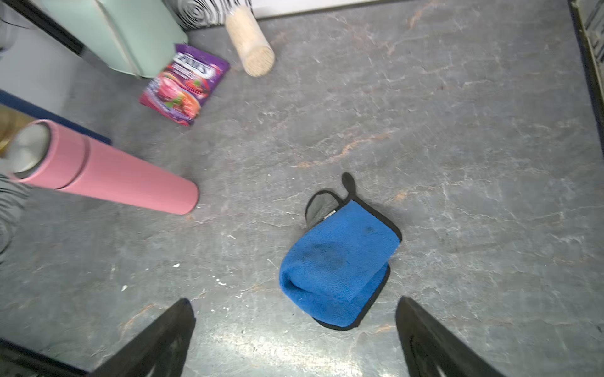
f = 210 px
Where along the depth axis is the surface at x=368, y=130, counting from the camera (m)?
~0.368 meters
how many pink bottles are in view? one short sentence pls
There is one pink bottle.
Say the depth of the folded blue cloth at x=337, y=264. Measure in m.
~0.293 meters
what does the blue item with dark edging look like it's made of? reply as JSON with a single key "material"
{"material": "fabric"}
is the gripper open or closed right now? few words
It's open.
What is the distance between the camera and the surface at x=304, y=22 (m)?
~0.455 meters
